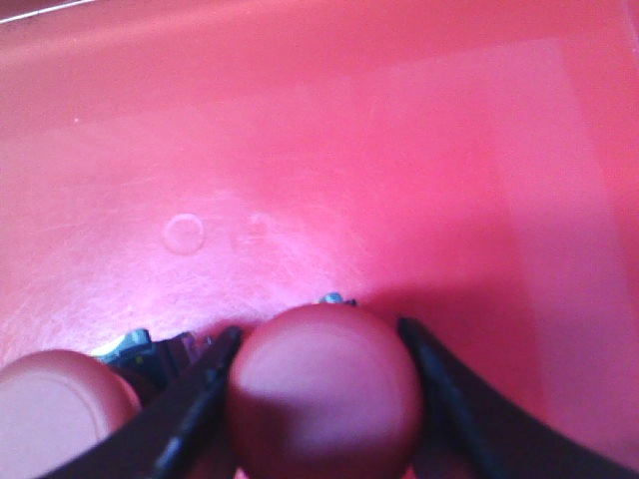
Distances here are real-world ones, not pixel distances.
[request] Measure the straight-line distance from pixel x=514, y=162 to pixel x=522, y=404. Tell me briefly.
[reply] Approximately 119 millimeters.
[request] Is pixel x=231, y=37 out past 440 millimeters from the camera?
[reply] nope
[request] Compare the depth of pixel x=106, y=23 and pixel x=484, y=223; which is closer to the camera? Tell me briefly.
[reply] That would be pixel x=484, y=223.
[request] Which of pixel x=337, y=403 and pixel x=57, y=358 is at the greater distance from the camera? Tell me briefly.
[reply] Pixel x=57, y=358, it's more distant.
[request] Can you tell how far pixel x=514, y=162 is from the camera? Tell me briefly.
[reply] 178 millimeters from the camera.
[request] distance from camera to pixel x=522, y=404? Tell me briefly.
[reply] The camera is 78 millimeters from pixel x=522, y=404.
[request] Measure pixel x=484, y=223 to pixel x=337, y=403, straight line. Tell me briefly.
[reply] The distance is about 109 millimeters.
